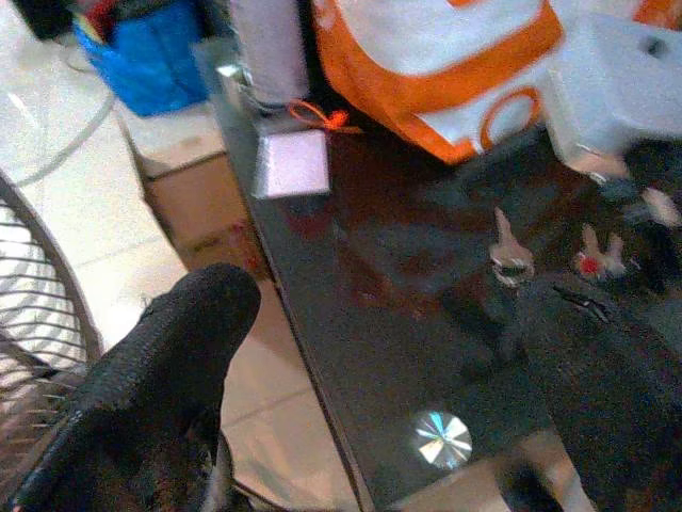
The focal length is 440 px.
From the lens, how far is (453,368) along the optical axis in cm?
26.4

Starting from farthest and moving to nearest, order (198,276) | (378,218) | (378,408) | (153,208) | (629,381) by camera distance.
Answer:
(153,208) > (378,218) > (378,408) > (198,276) > (629,381)

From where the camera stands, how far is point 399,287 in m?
0.300

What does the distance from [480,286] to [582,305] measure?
0.217m

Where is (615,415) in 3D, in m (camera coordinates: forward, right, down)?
(0.068, 0.043, 0.025)

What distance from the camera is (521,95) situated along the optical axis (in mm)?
319

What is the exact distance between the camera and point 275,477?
0.772 metres

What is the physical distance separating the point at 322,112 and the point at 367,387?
10.28 inches

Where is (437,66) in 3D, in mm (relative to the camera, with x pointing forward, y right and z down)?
(293, 63, -129)

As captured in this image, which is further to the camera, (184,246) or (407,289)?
(184,246)

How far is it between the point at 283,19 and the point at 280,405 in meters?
0.687

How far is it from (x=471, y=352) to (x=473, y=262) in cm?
6.6

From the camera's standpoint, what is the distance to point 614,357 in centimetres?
6.9

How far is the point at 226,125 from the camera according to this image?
0.420m

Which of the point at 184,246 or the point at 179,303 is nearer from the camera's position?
the point at 179,303

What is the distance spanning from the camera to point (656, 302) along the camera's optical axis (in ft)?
0.867

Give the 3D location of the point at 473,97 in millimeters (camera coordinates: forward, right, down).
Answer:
(311, 93, -115)

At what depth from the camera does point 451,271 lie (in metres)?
0.301

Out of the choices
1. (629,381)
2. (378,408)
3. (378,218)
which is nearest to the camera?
(629,381)

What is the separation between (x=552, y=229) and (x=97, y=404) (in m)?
0.313

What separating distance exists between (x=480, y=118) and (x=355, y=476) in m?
0.258

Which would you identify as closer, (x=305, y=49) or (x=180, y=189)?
(x=305, y=49)

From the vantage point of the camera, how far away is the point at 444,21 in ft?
0.890
